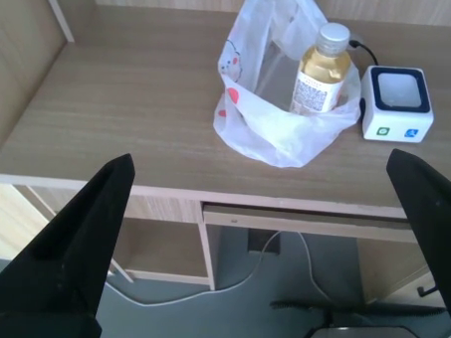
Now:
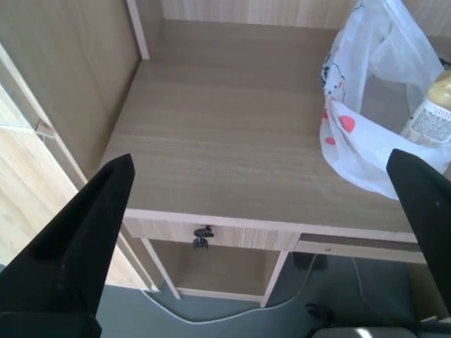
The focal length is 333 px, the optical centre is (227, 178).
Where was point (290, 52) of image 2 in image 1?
[211, 35]
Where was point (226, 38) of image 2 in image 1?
[153, 22]
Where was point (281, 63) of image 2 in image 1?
[200, 45]
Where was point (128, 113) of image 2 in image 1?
[45, 91]
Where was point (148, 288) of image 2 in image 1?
hidden
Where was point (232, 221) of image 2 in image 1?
hidden
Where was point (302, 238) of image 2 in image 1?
[205, 208]
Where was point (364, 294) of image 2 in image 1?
[314, 277]
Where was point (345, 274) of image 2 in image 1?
[297, 258]
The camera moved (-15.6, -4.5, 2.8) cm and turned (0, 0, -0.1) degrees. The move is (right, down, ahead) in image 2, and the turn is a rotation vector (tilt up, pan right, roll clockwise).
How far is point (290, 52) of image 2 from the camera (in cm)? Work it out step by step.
Match in image 1: (211, 35)
Lens distortion: small
With the camera's turn undone = (211, 35) rotated by (0, 0, 0.1) degrees = (211, 35)
Shift in x = 211 - 290 = -79 px
Pixels from centre = 211 - 227 = -16 px
Depth = (focal length * move right - pixels from centre * move ahead) / shift = (333 * (-15.6) - (-16) * 2.8) / (-79) = (-5194.8 - (-44.8)) / (-79) = -5150 / (-79) = 65.2 cm
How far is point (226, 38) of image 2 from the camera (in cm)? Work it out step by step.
Match in image 1: (153, 22)
Lens distortion: small
With the camera's turn undone = (153, 22) rotated by (0, 0, 0.1) degrees = (153, 22)
Shift in x = 153 - 226 = -73 px
Pixels from centre = 153 - 227 = -74 px
Depth = (focal length * move right - pixels from centre * move ahead) / shift = (333 * (-15.6) - (-74) * 2.8) / (-73) = (-5194.8 - (-207.2)) / (-73) = -4987.6 / (-73) = 68.3 cm
